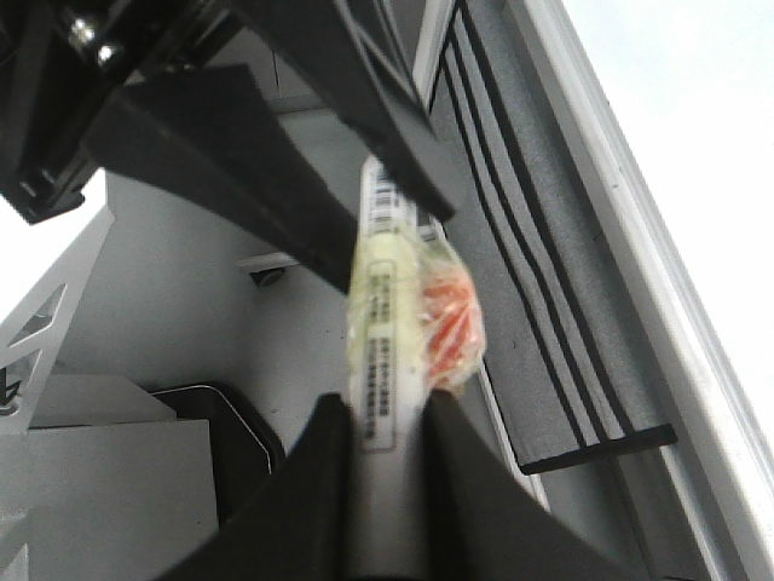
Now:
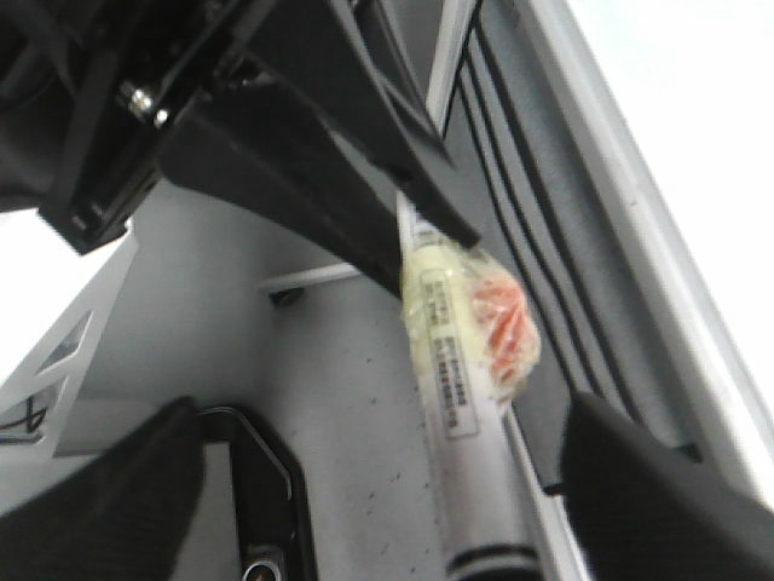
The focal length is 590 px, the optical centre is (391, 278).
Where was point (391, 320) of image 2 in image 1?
hidden
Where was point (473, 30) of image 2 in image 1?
[458, 10]
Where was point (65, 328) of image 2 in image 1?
[39, 300]
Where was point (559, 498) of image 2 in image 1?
[534, 475]
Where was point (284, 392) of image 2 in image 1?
[265, 372]
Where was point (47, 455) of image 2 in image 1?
[22, 428]
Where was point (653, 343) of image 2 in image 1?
[630, 325]
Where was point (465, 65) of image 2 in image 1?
[449, 46]
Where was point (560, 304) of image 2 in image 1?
[540, 286]
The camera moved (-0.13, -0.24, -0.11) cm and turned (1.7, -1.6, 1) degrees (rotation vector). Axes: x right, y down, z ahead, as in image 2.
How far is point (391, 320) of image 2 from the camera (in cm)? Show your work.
Same point in image 1: hidden, so can't triangulate
Depth by eye ~ 117.7 cm
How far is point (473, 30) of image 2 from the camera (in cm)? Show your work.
Same point in image 1: (458, 10)
Lens distortion: small
Without the rotation = (458, 10) rotated by (-1.7, 1.6, -1) degrees = (469, 29)
Shift in x = 469 - 473 = -4 px, too small to triangulate
Depth by eye ~ 54.4 cm
